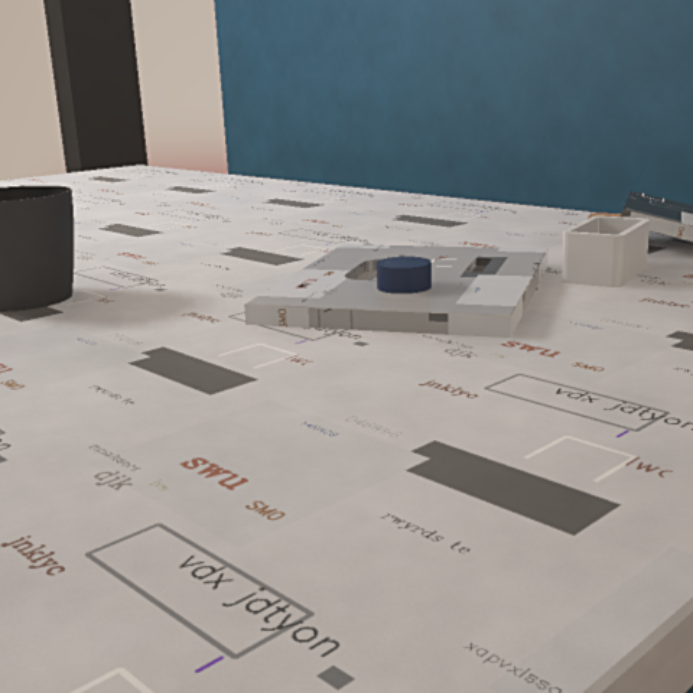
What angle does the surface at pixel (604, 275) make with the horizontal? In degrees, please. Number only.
90
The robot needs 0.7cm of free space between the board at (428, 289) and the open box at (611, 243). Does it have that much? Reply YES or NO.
YES
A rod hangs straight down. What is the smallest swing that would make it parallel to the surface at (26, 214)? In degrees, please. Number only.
3
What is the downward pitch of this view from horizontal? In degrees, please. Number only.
17
